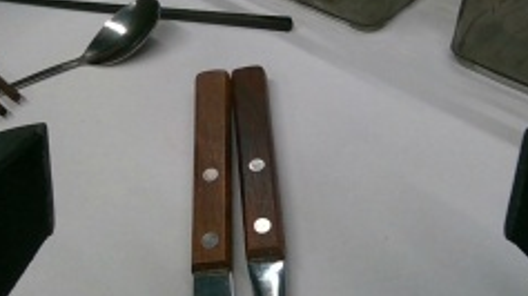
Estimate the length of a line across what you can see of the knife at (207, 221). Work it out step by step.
Actual span ≈ 1.3 cm
Endpoints: (192, 221), (230, 221)
Span in pixels = 230 - 192 = 38 px
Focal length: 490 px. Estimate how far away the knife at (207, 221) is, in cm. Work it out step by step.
Distance = focal length × actual span / span in pixels = 490 × 1.3 / 38 = 16.8 cm
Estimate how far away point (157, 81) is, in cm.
24.4
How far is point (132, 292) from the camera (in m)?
0.16
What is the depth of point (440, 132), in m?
0.19
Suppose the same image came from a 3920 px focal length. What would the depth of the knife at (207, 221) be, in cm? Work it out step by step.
Distance = focal length × actual span / span in pixels = 3920 × 1.3 / 38 = 134.1 cm
